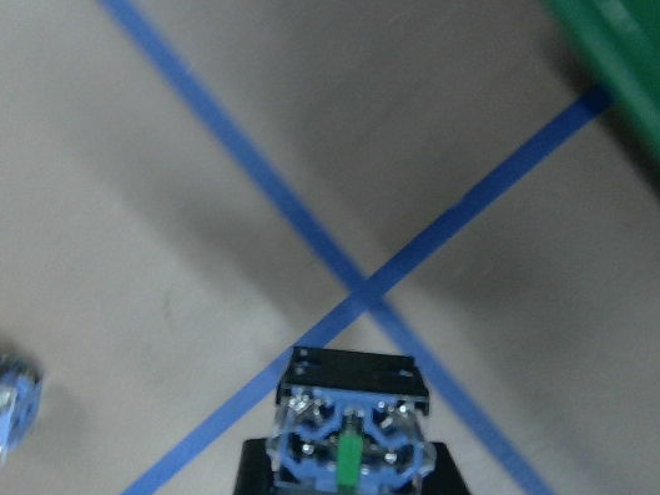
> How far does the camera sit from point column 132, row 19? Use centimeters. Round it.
About 23 cm.
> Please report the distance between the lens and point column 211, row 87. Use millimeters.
About 231 mm.
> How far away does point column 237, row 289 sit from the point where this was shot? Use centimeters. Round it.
About 24 cm.
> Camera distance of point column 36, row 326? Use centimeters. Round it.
About 25 cm.
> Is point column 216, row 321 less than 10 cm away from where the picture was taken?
No.
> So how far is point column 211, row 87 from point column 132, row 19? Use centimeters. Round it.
About 4 cm.
